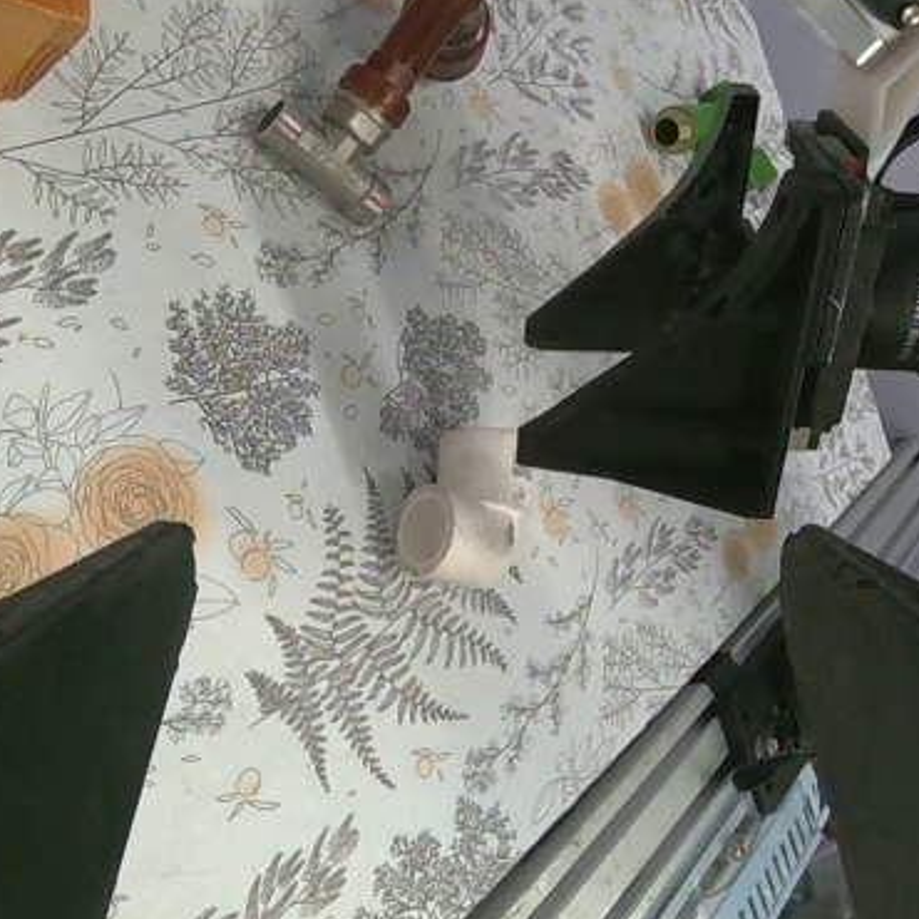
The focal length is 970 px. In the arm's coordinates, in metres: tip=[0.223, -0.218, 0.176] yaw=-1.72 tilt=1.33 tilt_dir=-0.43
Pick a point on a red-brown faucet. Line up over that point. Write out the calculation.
Red-brown faucet: pixel (435, 40)
Spot straight below the gripper: (26, 626)
Offset right in the picture ≈ 0.092 m
Offset up in the picture ≈ 0.215 m
Picture right, in the arm's axes = (cos(yaw), sin(yaw)) = (cos(-1.72), sin(-1.72)) = (-0.149, -0.989)
Picture up, in the arm's axes = (-sin(yaw), cos(yaw)) = (0.989, -0.149)
Move = offset right * picture right + offset up * picture up = 0.092 * (-0.149, -0.989) + 0.215 * (0.989, -0.149) = (0.199, -0.123) m
New position = tip + move = (0.223, -0.218) + (0.199, -0.123) = (0.422, -0.341) m
Distance to move = sqrt(0.199^2 + (-0.123)^2) = 0.234 m
Already lined up (within 0.02 m)? 0.234 >= 0.02, so no
